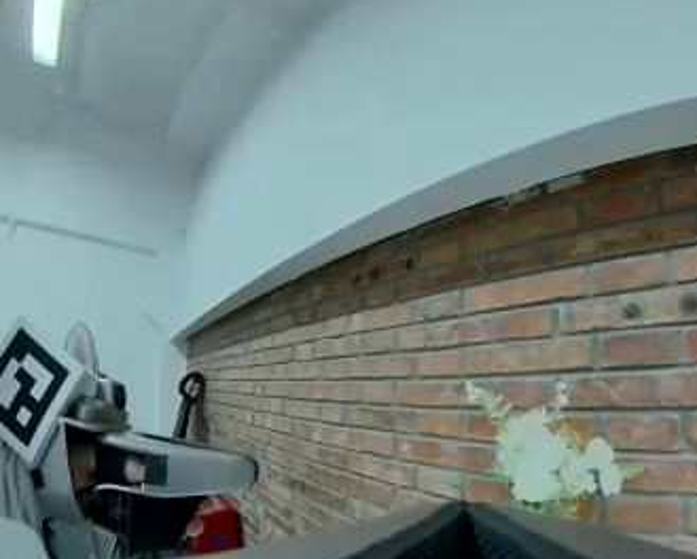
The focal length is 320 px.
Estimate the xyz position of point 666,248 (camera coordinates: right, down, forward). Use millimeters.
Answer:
(417, -64, 296)

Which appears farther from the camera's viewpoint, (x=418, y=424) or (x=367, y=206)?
(x=367, y=206)

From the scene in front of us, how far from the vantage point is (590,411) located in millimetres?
327

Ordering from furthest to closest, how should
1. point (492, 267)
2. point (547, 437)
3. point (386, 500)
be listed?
point (386, 500) > point (492, 267) > point (547, 437)

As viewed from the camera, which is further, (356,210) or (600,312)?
(356,210)

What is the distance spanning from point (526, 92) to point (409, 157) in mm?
233

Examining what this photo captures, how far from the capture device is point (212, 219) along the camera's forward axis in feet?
6.147

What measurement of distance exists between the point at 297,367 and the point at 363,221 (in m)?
0.555

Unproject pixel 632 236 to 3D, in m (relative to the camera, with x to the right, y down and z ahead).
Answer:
(0.393, -0.082, 0.342)

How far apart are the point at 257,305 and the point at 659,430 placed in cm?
139.6

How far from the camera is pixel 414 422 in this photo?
0.588 metres

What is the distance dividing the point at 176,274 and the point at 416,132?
2437mm

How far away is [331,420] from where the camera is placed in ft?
2.684

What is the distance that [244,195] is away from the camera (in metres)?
1.420

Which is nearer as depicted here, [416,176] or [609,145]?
[609,145]

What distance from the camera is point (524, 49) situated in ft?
1.412

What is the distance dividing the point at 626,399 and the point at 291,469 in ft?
3.165

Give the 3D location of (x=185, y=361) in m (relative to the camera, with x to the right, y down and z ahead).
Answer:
(-1.279, 0.574, 2.502)

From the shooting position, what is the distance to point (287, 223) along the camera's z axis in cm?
95.7

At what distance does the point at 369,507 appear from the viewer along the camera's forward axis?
2.078ft

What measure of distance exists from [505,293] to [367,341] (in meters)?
0.372

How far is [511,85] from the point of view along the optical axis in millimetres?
432

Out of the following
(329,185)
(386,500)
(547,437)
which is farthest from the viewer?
(329,185)
